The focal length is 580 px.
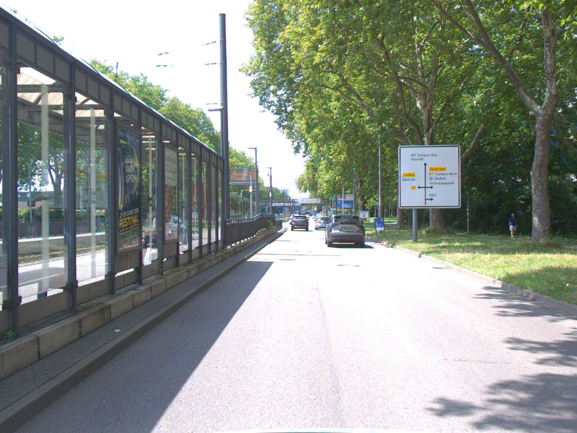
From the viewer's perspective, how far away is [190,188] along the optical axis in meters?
13.6

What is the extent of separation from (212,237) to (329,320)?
8529 mm

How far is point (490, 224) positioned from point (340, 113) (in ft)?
75.1

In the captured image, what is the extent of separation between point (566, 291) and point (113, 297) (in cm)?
824

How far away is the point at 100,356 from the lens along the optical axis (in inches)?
229

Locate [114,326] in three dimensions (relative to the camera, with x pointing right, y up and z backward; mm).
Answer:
(-2156, -1298, -7270)

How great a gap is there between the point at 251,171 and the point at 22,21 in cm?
2921

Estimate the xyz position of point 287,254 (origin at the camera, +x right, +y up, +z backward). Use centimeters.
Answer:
(-3, -142, -2297)

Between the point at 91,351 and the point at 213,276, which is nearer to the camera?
the point at 91,351

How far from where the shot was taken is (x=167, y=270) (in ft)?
34.8

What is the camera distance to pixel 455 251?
69.1ft

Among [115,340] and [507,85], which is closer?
[115,340]

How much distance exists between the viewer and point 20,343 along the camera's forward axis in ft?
17.2

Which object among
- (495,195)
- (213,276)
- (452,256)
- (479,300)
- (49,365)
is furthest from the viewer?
(495,195)

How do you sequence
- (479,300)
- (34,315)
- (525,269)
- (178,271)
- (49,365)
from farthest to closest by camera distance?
(525,269) → (178,271) → (479,300) → (34,315) → (49,365)

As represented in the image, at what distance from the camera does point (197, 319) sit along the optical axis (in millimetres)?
8386

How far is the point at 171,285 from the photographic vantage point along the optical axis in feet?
35.3

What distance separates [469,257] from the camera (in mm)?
18339

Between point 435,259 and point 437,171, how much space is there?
11.6 m

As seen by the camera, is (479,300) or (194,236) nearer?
(479,300)

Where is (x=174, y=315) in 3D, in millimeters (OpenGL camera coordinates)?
(-1692, -1401, -8696)

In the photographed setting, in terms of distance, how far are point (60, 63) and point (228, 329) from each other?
3721 millimetres

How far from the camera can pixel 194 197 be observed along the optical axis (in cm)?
1377
